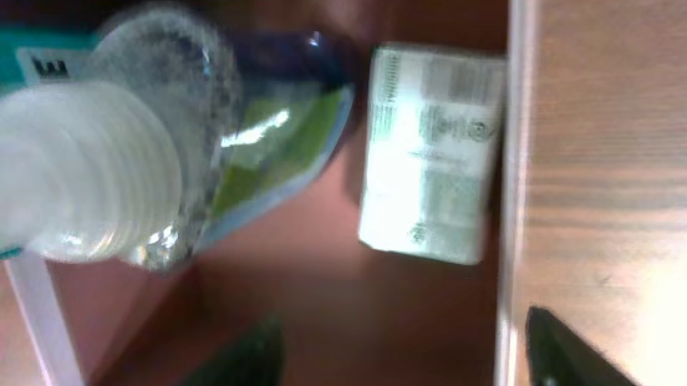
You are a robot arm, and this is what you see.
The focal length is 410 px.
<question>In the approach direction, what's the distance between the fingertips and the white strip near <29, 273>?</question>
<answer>64 mm along the approach axis.</answer>
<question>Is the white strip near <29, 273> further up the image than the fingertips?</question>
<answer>Yes.</answer>
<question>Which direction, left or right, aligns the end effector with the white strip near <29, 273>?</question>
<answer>Should be left.</answer>
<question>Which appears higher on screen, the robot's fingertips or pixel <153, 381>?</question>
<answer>The robot's fingertips are higher in the frame.</answer>
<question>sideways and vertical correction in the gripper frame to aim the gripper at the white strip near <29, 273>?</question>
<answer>The gripper should go 153 mm to the left and 32 mm down.</answer>
